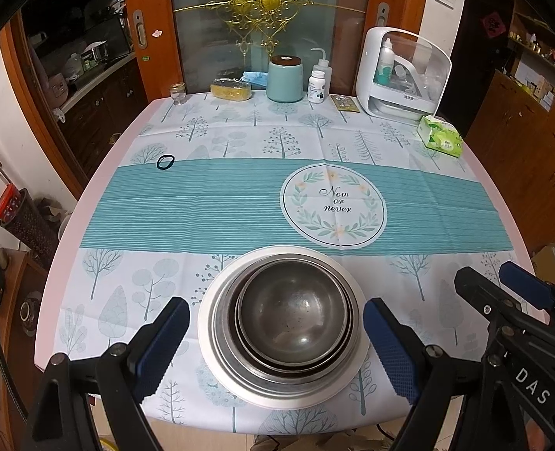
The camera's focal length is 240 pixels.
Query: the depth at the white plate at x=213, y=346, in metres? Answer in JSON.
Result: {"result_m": 0.259}
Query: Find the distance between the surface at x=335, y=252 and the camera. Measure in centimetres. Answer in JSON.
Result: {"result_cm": 36.3}
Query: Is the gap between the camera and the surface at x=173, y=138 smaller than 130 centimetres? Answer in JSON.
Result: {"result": true}
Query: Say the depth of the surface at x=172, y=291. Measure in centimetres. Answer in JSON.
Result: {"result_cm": 31.6}
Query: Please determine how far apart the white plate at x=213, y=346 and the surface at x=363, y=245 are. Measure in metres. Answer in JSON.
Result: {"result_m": 0.272}
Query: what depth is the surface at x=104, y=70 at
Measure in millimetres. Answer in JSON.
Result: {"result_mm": 1116}
